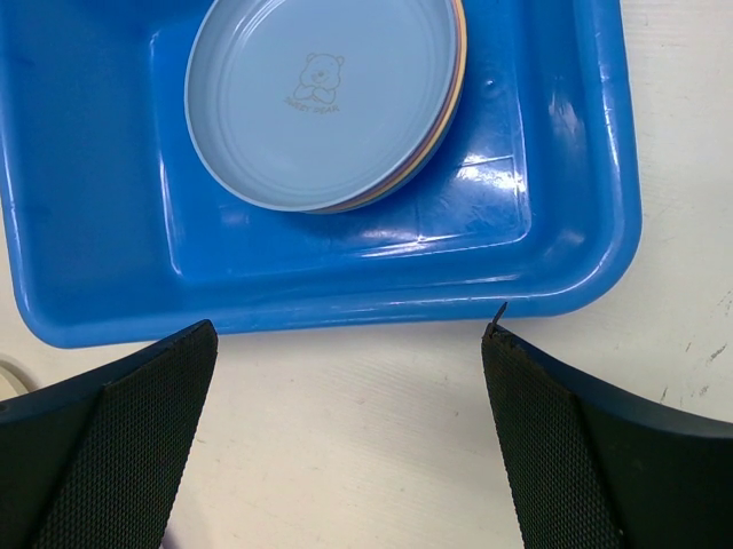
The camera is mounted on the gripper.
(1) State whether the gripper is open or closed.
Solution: The gripper is open.
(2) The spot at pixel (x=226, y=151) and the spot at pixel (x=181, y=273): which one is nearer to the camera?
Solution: the spot at pixel (x=226, y=151)
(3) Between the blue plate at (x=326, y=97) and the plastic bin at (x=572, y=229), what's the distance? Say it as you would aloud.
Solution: twenty-one centimetres
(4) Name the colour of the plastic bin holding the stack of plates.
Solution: Bright blue
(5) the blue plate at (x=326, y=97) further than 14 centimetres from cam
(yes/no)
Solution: yes
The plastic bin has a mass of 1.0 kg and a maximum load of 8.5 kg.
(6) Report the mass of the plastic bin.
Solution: The plastic bin has a mass of 1.0 kg.
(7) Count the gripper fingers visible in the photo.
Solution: Two gripper fingers
